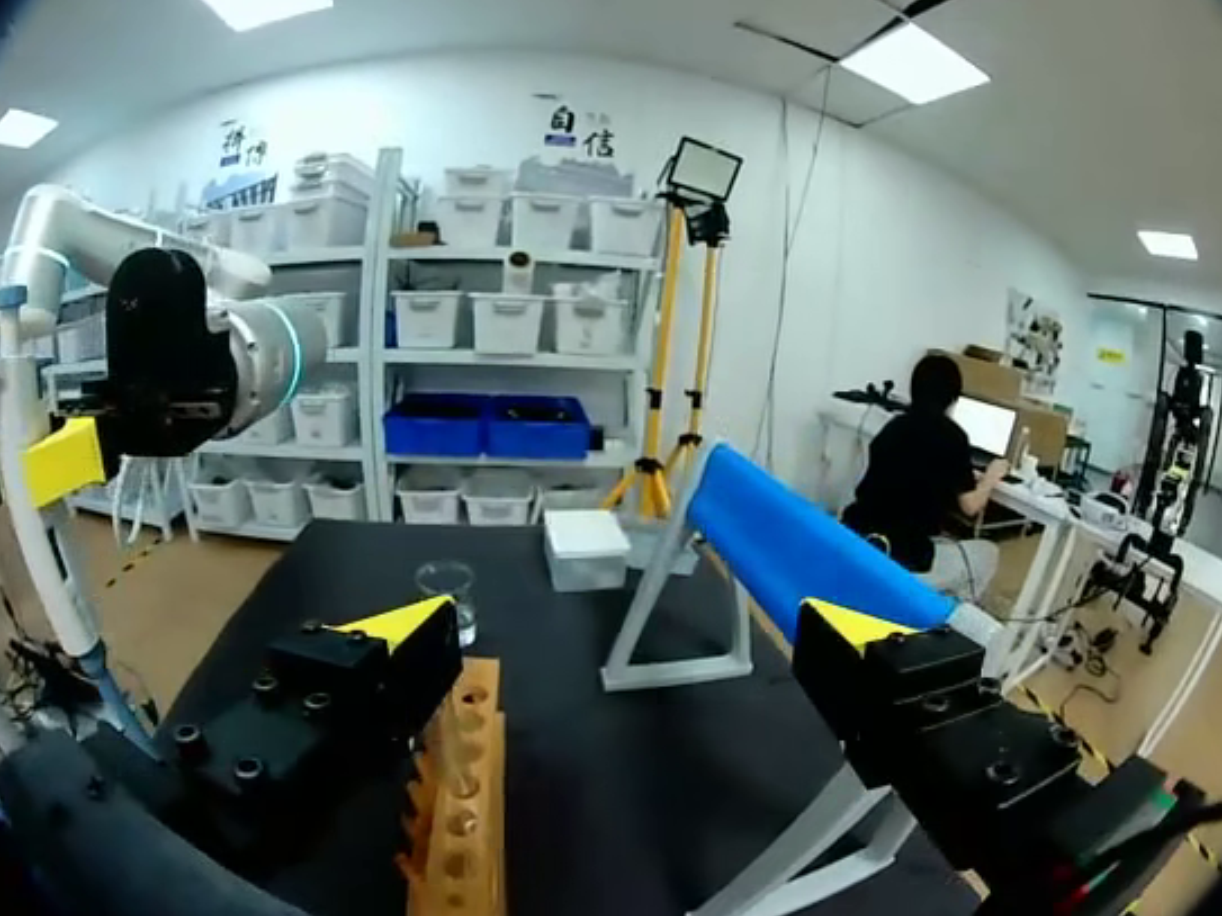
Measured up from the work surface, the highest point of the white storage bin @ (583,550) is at 63 mm.
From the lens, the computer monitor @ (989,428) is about 1628 mm away.
